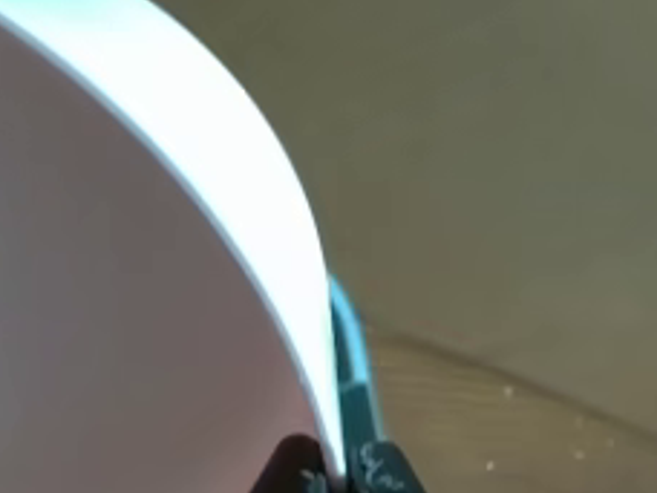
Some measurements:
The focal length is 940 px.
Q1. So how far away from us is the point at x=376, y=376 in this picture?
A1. Roughly 22 inches

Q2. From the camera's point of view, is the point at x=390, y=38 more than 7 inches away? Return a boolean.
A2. True

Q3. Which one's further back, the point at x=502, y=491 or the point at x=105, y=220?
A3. The point at x=502, y=491

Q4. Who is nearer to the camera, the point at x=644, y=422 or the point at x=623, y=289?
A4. The point at x=623, y=289

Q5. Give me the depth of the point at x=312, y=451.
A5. Roughly 4 inches

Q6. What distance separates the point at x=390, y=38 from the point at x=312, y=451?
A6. Roughly 10 inches

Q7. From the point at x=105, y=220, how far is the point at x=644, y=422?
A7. Roughly 36 inches

